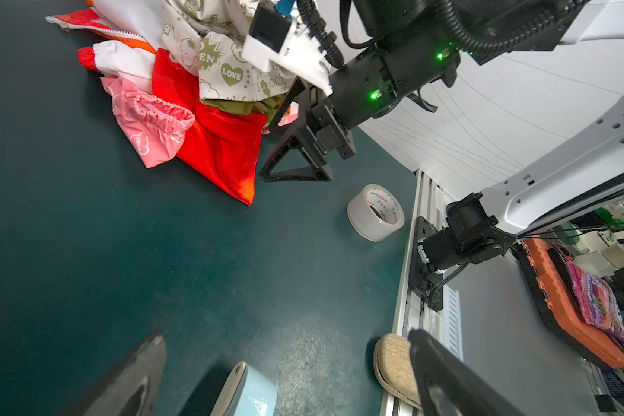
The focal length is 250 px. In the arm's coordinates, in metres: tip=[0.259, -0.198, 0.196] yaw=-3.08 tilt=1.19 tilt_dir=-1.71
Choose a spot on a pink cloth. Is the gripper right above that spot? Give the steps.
Pink cloth: at (153, 121)
Going straight down, the gripper lands at: (192, 396)
Offset right in the picture ≈ -0.109 m
Offset up in the picture ≈ 0.231 m
Picture right, in the arm's axes = (cos(yaw), sin(yaw)) = (cos(-3.08), sin(-3.08)) = (-0.998, -0.062)
Picture up, in the arm's axes = (-sin(yaw), cos(yaw)) = (0.062, -0.998)
Move = offset right · picture right + offset up · picture up = -0.109 · (-0.998, -0.062) + 0.231 · (0.062, -0.998) = (0.123, -0.224) m
Goal = tip + move = (0.259, -0.198) + (0.123, -0.224) = (0.382, -0.422) m
Distance to move = √(0.123² + (-0.224)²) = 0.256 m
Lined up (within 0.02 m)? 0.256 ≥ 0.02, so no
